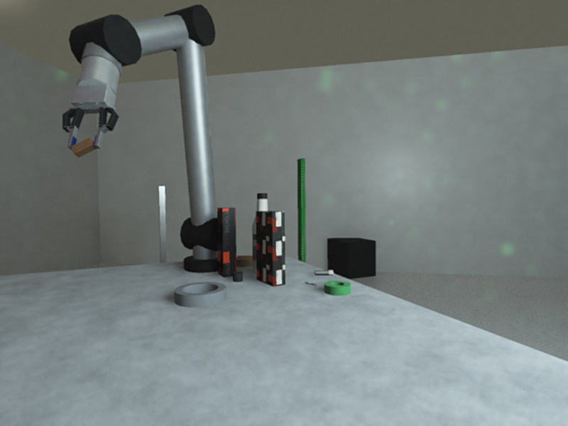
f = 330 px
In this photo, does pixel x=265, y=266 lie less than 140 cm from the point the shot was taken from?
A. Yes
B. No
A. Yes
How long would a straight line from pixel x=328, y=275 to the box near x=244, y=261 be?
A. 28.2 cm
B. 14.1 cm
C. 7.1 cm
D. 56.3 cm
A. 28.2 cm
So how far away from us is the box near x=244, y=261 in this picture?
A. 105.1 cm
B. 65.9 cm
C. 25.9 cm
D. 41.3 cm
A. 105.1 cm
Kindly provide the distance between pixel x=336, y=283 and pixel x=265, y=266.
A. 39.3 cm
B. 12.5 cm
C. 26.8 cm
D. 18.3 cm
D. 18.3 cm
How far does the camera sit from pixel x=228, y=260?
A. 91.2 cm
B. 193.5 cm
A. 91.2 cm
What's the camera depth reading for pixel x=557, y=334?
A. 213.0 cm
B. 510.2 cm
C. 329.6 cm
D. 137.6 cm
A. 213.0 cm
Need the farther of pixel x=255, y=253 and pixel x=336, y=283 from the camera.
A. pixel x=336, y=283
B. pixel x=255, y=253
B. pixel x=255, y=253
Camera-to-pixel x=328, y=275 range?
A. 92.0 cm
B. 160.7 cm
A. 92.0 cm
